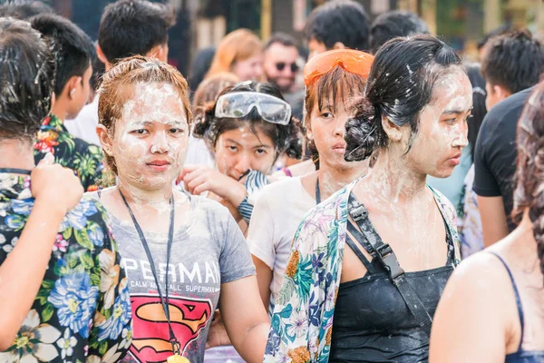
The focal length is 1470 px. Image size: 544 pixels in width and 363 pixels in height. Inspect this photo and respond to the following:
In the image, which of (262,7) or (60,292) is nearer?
(60,292)

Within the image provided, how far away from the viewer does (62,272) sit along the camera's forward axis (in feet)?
12.4

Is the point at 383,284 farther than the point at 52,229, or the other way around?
the point at 383,284

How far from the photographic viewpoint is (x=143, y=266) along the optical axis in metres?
4.65

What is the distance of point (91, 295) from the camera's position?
3859mm

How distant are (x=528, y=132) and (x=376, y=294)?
48.6 inches

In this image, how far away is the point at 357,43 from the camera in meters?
10.1

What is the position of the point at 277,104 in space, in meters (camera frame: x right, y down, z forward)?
(0.03, -0.37, 7.09)

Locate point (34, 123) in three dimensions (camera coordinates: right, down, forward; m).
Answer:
(-0.62, -0.15, 3.82)

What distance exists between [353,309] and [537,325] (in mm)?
1298

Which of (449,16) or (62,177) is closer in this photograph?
(62,177)

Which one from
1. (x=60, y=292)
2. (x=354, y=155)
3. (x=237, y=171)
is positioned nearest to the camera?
(x=60, y=292)

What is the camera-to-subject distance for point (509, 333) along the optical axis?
10.3 feet

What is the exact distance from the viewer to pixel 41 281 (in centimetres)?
364

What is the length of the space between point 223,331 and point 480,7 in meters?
18.2

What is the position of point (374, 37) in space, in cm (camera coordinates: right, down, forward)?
(69, -96, 980)

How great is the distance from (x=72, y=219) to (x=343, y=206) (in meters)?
1.01

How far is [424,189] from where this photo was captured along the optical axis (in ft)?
15.9

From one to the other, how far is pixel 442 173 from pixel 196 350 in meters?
0.97

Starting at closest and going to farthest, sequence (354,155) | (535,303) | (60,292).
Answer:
1. (535,303)
2. (60,292)
3. (354,155)

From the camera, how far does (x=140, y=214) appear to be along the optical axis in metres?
4.90

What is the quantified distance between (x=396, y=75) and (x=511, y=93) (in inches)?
155

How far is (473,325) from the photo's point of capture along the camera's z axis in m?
3.11
